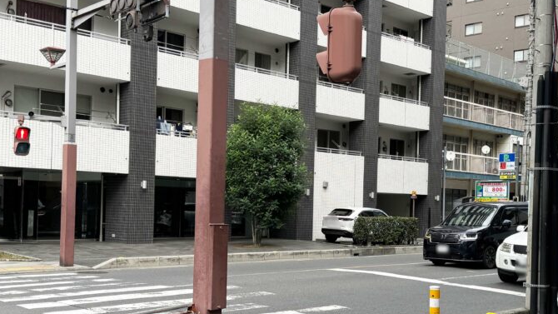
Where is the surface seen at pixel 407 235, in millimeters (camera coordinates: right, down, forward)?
(5448, 3312, 28851)

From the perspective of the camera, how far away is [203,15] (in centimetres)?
607

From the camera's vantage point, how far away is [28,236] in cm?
2545

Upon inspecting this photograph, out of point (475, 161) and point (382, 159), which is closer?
point (382, 159)

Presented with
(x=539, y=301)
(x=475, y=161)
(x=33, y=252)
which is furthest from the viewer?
(x=475, y=161)

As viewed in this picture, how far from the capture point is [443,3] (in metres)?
38.4

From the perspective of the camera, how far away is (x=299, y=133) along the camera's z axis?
2596 centimetres

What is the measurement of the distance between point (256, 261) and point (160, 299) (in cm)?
962

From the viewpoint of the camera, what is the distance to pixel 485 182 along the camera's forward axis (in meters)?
31.2

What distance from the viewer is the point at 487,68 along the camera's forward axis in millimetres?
43817

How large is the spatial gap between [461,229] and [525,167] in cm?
833

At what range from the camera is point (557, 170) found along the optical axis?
1042 centimetres

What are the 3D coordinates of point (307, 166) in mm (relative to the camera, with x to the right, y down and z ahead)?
(1306, 425, 31139)

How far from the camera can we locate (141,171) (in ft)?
83.8

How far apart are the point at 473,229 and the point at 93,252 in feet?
37.3

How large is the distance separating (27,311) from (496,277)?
10.9 metres

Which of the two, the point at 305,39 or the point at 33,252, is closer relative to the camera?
the point at 33,252

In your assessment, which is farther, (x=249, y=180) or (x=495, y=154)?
(x=495, y=154)

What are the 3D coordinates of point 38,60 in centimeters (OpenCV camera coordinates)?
(-783, -313, 2314)

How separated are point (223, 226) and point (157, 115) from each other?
2261cm

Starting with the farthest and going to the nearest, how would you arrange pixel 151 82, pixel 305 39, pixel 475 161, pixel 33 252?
pixel 475 161
pixel 305 39
pixel 151 82
pixel 33 252

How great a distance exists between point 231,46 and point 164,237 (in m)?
8.57

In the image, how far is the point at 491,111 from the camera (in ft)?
142
